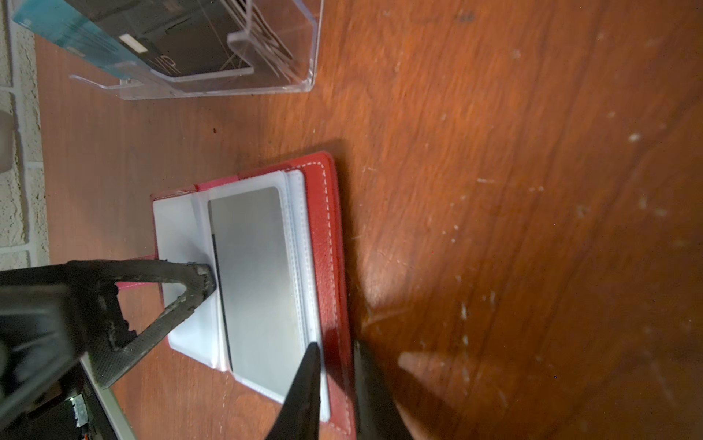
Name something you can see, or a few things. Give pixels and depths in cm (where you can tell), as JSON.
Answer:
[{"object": "clear acrylic tray", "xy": [297, 76]}, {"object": "grey credit card", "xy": [255, 274], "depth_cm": 11.0}, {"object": "red card holder", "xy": [326, 235], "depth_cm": 8.8}]

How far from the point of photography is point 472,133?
71 millimetres

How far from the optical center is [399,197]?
83 millimetres

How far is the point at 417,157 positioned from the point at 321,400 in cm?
9.0

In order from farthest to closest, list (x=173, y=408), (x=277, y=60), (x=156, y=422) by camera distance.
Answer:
1. (x=156, y=422)
2. (x=173, y=408)
3. (x=277, y=60)

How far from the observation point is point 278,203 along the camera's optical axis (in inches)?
3.76

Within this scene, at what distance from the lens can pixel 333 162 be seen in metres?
0.091

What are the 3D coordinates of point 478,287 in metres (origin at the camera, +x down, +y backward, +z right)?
(0.020, -0.073, 0.042)

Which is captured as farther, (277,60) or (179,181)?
(179,181)

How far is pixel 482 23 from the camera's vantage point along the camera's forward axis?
0.220 feet

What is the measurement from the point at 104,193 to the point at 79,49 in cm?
14.1

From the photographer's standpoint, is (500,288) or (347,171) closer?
(500,288)

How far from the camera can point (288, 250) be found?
0.313 ft

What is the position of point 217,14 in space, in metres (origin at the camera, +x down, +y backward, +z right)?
(-0.060, -0.079, -0.038)

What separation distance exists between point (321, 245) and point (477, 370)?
61mm

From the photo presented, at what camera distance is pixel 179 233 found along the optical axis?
14.6 cm

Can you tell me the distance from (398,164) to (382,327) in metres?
0.055

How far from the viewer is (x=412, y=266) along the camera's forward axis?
0.082 m
